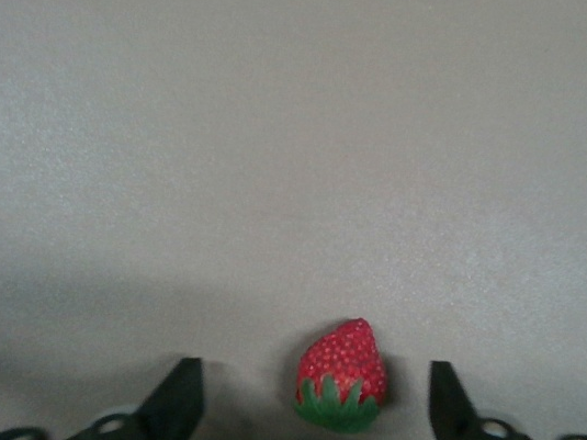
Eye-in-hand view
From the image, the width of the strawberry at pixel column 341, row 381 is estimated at 2.9 cm.
